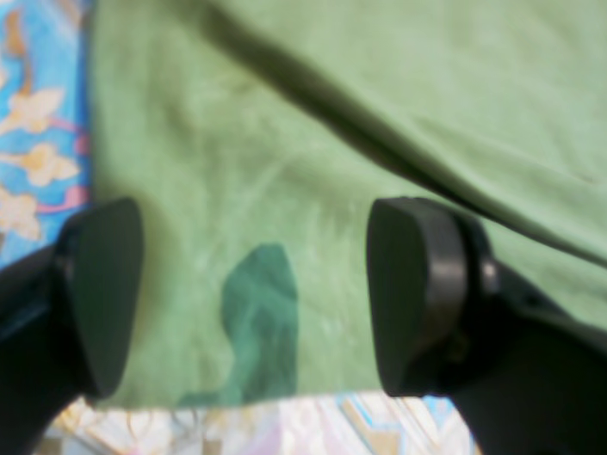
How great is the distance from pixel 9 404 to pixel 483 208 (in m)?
0.195

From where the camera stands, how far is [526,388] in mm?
76

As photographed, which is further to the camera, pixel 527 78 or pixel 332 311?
pixel 527 78

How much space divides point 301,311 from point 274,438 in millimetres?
48

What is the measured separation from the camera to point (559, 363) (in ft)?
0.230

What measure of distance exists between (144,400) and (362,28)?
0.539 ft

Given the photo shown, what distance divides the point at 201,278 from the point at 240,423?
55mm

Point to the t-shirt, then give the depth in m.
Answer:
(486, 72), 0.220 m

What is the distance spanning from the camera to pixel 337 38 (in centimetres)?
19.0

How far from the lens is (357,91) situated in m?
0.192

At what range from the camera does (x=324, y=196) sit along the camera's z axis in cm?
18.3

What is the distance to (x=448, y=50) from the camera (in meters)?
0.212

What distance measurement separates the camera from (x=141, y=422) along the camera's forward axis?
0.150m

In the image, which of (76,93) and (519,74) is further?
(519,74)

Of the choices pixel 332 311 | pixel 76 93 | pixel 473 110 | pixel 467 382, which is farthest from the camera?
pixel 473 110

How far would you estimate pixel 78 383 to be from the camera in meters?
0.087

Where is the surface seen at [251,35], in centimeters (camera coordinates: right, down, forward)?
(-2.0, -7.0, 17.6)

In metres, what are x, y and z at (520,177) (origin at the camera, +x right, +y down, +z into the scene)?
(0.099, -0.023, 0.225)
